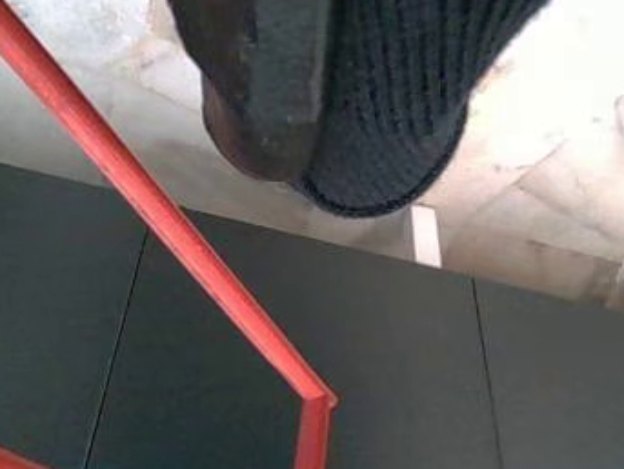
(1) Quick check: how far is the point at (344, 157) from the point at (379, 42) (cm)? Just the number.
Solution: 1.4
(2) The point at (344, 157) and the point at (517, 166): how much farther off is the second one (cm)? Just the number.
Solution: 91.2
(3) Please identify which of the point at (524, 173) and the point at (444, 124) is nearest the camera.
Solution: point at (444, 124)
